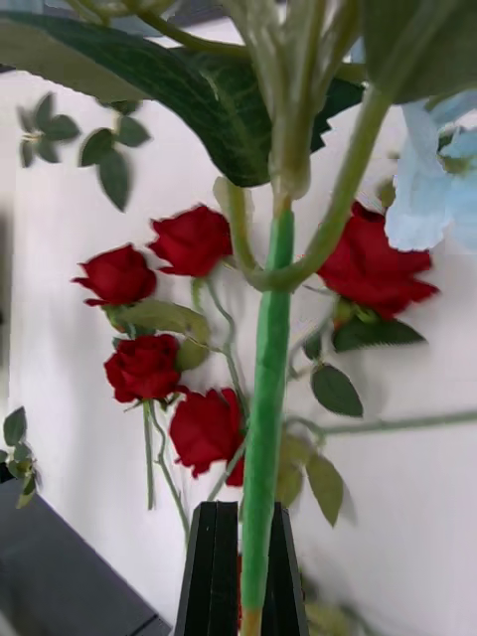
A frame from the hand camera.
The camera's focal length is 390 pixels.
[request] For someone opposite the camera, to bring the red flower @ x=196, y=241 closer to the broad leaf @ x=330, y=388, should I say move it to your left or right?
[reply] left
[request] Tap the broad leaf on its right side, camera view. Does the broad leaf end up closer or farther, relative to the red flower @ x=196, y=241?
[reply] closer
